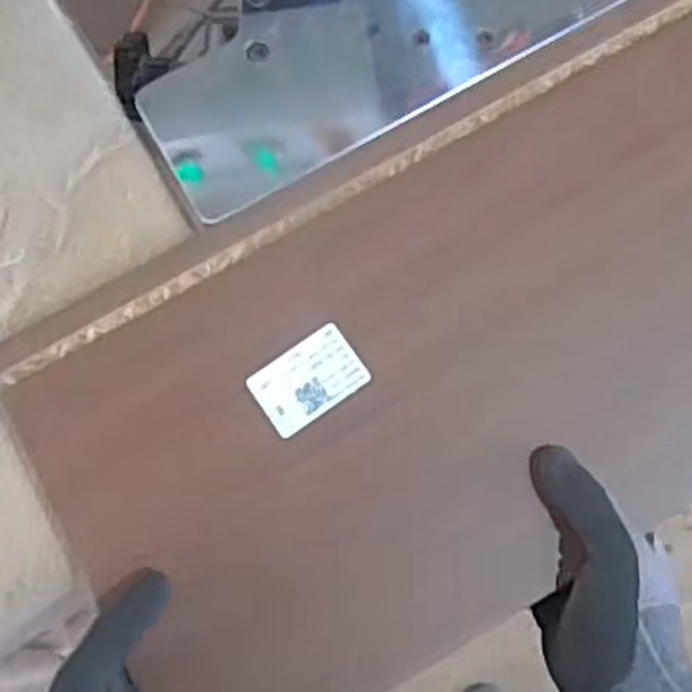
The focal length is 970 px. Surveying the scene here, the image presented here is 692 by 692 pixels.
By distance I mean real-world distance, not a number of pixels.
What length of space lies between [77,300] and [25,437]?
86 millimetres

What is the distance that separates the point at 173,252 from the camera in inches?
22.97

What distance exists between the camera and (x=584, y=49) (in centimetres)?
58.3

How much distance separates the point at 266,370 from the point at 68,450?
0.12m

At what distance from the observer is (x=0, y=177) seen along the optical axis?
613 mm

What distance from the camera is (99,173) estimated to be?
0.60m

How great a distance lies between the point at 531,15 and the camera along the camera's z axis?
638 millimetres

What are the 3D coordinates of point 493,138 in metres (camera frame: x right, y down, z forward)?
(0.089, -0.126, 0.579)

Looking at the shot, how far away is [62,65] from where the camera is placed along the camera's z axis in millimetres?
619

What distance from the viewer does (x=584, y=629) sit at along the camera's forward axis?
0.50 metres

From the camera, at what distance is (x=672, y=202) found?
559 mm

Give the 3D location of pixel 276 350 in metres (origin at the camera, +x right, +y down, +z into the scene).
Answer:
(-0.039, 0.002, 0.552)

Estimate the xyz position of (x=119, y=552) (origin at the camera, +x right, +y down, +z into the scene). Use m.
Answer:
(-0.122, 0.111, 0.532)

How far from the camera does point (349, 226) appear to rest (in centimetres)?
57.0

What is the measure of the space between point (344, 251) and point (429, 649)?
8.92 inches
